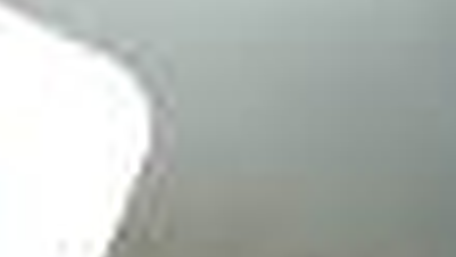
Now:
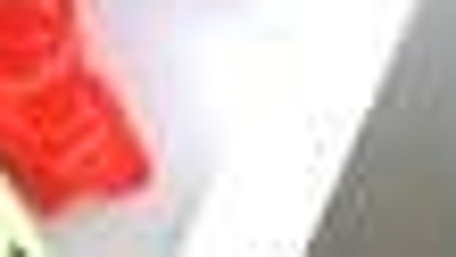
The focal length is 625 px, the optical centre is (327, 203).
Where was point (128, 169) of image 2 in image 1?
out of view
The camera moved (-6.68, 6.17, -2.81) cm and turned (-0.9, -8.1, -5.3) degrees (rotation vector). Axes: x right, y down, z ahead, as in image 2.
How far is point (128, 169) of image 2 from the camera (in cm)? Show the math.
Same point in image 1: out of view, so can't triangulate
Estimated depth ~ 21.9 cm
